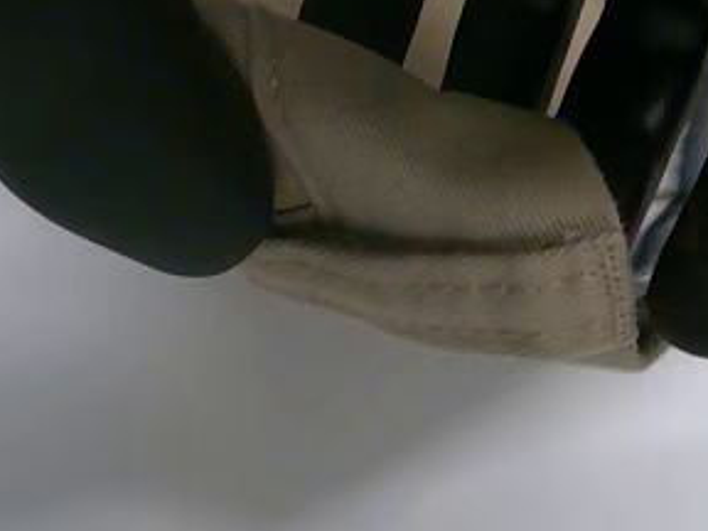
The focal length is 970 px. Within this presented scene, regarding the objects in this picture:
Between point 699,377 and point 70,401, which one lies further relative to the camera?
point 699,377

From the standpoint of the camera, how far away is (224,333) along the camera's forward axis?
239mm

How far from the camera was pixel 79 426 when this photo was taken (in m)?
0.218

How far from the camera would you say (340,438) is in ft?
0.803

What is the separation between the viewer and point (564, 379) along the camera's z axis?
0.930 feet

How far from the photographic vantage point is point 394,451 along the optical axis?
9.86 inches

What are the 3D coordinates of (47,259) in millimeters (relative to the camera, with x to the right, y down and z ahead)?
(-70, -1, 228)

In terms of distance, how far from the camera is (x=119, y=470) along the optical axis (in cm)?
21.8

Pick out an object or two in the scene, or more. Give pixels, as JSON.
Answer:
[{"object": "shorts", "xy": [448, 222]}]

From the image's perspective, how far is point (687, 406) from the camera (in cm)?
31.0

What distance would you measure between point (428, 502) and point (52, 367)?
0.100m

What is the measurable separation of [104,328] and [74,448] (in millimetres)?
28

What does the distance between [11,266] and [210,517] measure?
73 mm

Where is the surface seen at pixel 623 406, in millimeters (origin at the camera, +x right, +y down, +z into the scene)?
(83, 44, 293)

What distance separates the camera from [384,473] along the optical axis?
24.7 cm
